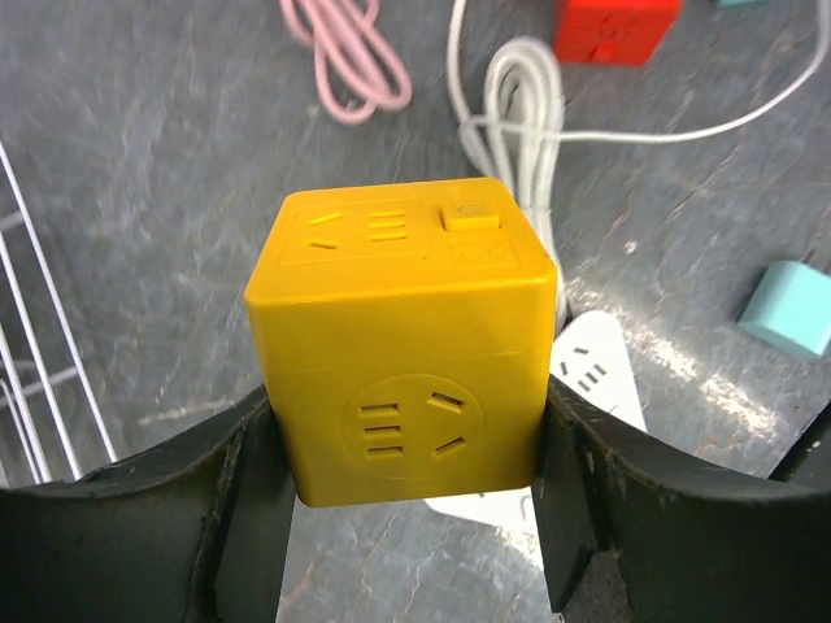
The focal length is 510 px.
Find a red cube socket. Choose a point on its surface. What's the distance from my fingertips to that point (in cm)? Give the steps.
Where the fingertips would meet: at (417, 377), depth: about 14.9 cm
Red cube socket: at (599, 31), depth: about 29.1 cm
Forward = object depth - fingertip depth = 29.1 - 14.9 = 14.2 cm
Right of the fingertips: about 10.3 cm
Down from the fingertips: about -18.1 cm
Total distance = sqrt(forward^2 + right^2 + down^2) = sqrt(14.2^2 + 10.3^2 + (-18.1)^2) = 25.2 cm
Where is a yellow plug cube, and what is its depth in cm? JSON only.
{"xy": [399, 299], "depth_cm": 9.2}
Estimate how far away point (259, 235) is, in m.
0.339
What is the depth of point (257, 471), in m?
0.100
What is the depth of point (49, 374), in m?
0.345
